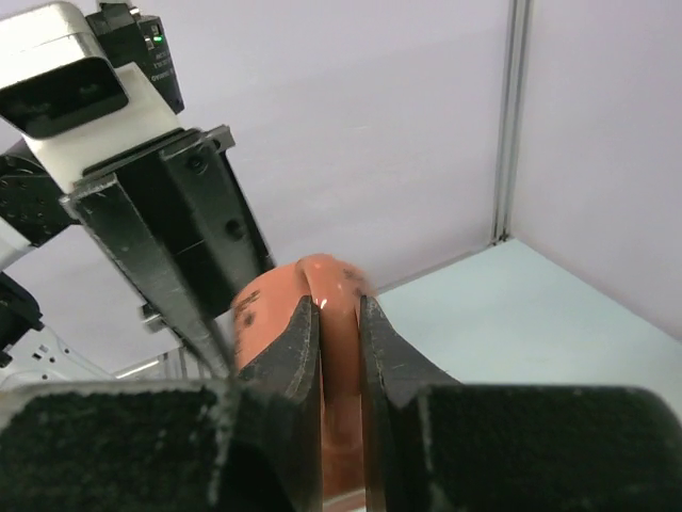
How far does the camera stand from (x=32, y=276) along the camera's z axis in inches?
25.43

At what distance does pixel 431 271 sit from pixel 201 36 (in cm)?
61.3

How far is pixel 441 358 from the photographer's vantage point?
2.335ft

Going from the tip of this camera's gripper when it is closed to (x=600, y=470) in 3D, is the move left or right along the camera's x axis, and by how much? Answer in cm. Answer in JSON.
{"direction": "right", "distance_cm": 2.0}

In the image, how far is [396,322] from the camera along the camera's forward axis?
797mm

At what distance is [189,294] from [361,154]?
0.63 m

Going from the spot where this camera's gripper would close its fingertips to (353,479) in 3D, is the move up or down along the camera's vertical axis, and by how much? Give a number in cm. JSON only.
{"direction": "down", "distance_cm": 4.8}

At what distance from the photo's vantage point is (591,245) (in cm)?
77.9

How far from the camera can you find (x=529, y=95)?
0.80m

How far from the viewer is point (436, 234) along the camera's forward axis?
94.1 centimetres

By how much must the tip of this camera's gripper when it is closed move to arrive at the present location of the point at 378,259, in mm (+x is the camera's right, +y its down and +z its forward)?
(73, -15, 763)

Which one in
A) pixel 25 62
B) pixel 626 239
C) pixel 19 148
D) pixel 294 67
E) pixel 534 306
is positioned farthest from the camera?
pixel 534 306

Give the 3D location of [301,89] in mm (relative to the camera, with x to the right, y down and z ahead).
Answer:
(-72, -272, 667)

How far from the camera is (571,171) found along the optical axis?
764 mm

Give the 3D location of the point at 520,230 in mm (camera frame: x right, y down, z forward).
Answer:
(399, -64, 948)

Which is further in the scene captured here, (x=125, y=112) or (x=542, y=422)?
(x=125, y=112)

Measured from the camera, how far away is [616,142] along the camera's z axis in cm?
66.6

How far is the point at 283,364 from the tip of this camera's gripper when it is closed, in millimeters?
64

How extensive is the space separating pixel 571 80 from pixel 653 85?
0.456 ft

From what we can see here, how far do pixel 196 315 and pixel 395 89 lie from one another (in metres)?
0.65

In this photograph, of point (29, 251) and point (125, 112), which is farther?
point (29, 251)

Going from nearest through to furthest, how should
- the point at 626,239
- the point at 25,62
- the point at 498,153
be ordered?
the point at 25,62 → the point at 626,239 → the point at 498,153

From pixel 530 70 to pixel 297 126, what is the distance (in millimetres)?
453

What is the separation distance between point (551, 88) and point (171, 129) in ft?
2.49

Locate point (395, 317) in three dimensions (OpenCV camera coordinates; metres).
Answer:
(0.097, 0.113, 0.809)

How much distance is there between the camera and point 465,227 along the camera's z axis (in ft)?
3.17

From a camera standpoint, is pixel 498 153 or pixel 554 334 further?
pixel 498 153
